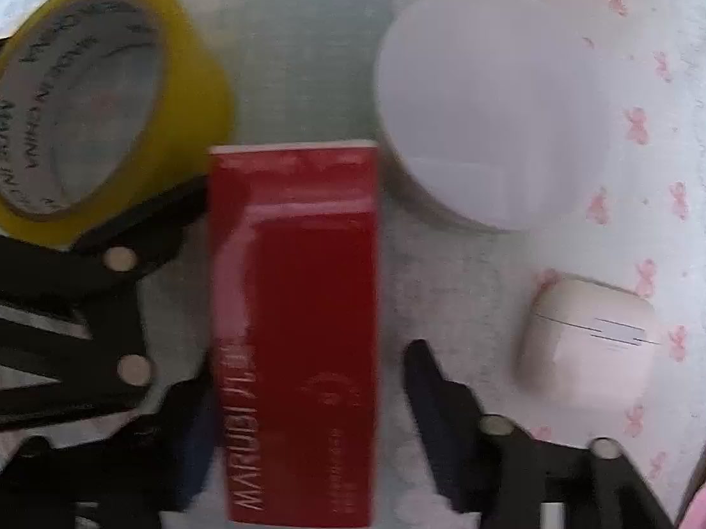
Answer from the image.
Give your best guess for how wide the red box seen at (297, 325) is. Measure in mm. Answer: about 38 mm
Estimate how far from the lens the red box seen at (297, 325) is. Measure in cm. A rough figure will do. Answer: about 9 cm
